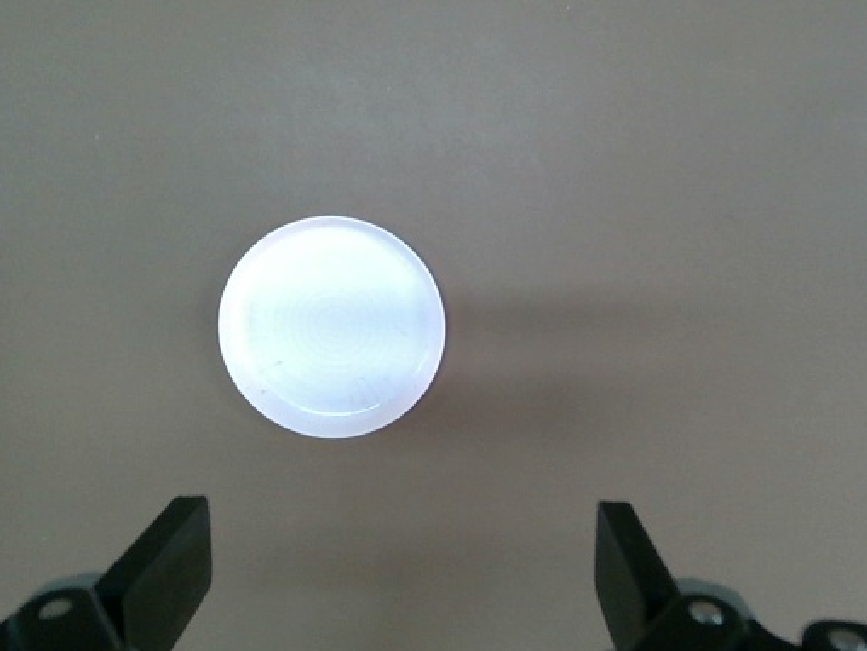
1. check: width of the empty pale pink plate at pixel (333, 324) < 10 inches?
Yes
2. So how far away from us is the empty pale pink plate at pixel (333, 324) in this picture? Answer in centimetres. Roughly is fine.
Estimated at 55 centimetres.
